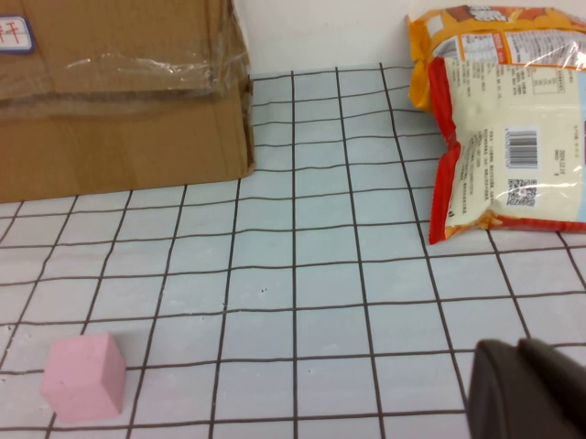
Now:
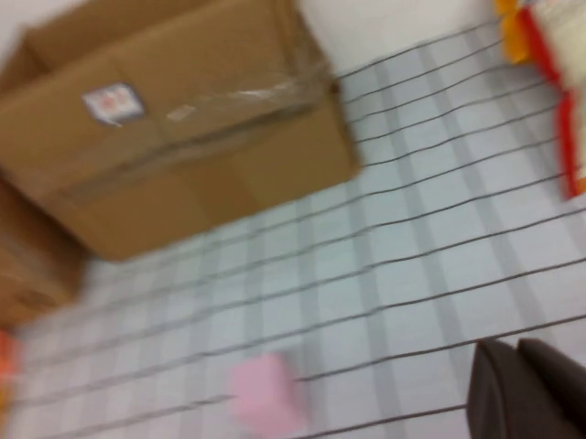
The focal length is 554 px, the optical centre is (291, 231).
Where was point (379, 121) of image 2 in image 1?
[281, 131]
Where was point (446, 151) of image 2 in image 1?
[335, 175]
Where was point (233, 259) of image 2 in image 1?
[97, 231]
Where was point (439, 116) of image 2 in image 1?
[338, 141]
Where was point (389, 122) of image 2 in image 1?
[290, 134]
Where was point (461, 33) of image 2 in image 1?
[376, 70]
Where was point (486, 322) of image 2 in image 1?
[330, 342]
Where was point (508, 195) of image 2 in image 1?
[380, 228]
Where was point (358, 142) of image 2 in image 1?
[256, 146]
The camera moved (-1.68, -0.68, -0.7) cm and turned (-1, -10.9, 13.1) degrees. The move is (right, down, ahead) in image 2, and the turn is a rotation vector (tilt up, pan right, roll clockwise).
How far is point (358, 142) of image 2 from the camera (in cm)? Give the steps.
In image 1: (256, 146)
Lens distortion: small
Without the rotation = (256, 146) rotated by (1, 10.9, -13.1) degrees = (341, 134)
Disparity in x = 341 - 358 = -17 px
Pixels from centre = 341 - 291 = 50 px
Depth = (focal length * move right - pixels from centre * move ahead) / disparity = (554 * (-1.68) - 50 * (-0.7)) / (-17) = (-930.72 - (-35)) / (-17) = -895.72 / (-17) = 52.7 cm
